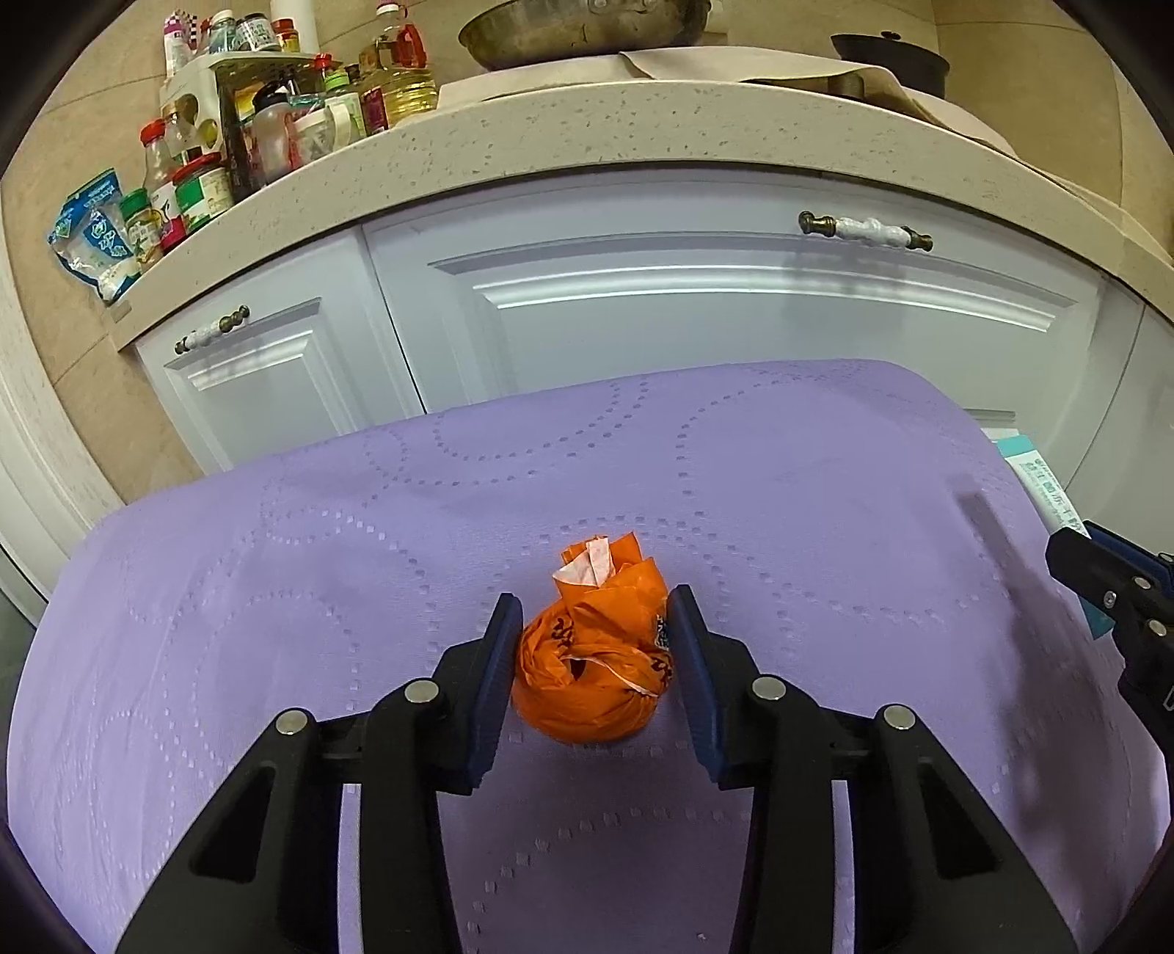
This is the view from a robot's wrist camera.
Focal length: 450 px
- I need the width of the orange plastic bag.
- The orange plastic bag has a width of 34 millimeters.
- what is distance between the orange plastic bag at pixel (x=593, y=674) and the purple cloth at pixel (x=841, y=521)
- The distance of the orange plastic bag at pixel (x=593, y=674) from the purple cloth at pixel (x=841, y=521) is about 119 millimeters.
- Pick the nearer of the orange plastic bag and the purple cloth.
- Comparing how far the orange plastic bag and the purple cloth are from the camera, the nearer is the orange plastic bag.
